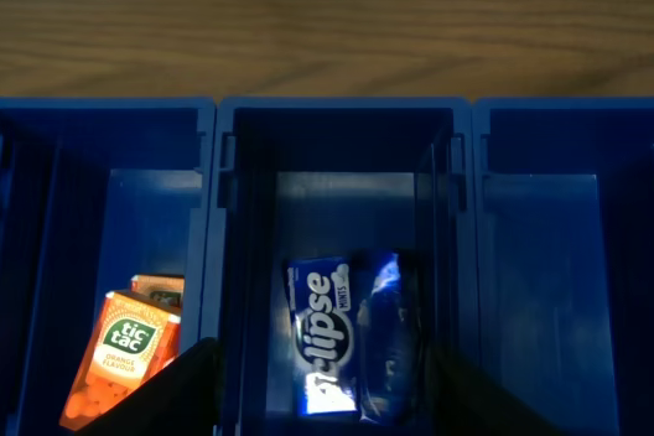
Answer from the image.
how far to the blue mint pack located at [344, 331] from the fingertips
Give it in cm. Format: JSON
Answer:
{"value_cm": 9.7}
